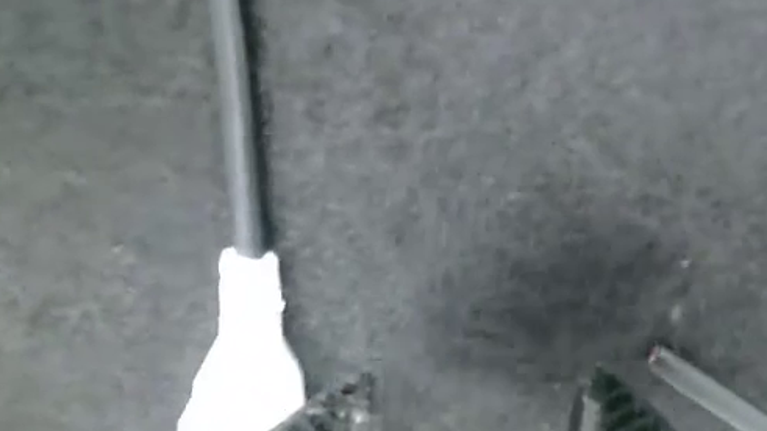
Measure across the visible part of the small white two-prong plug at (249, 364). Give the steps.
Physical span ≈ 1.8 cm
Endpoints: (206, 353), (303, 378)
Span in the image = √((303 − 206)² + (378 − 353)²) = 100 px
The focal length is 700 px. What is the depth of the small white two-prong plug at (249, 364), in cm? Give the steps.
Distance = focal length × physical span ÷ span in the image = 700 × 1.8 ÷ 100 = 12.6 cm
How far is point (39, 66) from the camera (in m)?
0.102
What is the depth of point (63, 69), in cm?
10.2
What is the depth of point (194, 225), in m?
0.115
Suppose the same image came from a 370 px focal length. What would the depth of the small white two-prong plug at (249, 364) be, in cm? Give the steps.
Distance = focal length × physical span ÷ span in the image = 370 × 1.8 ÷ 100 = 6.7 cm
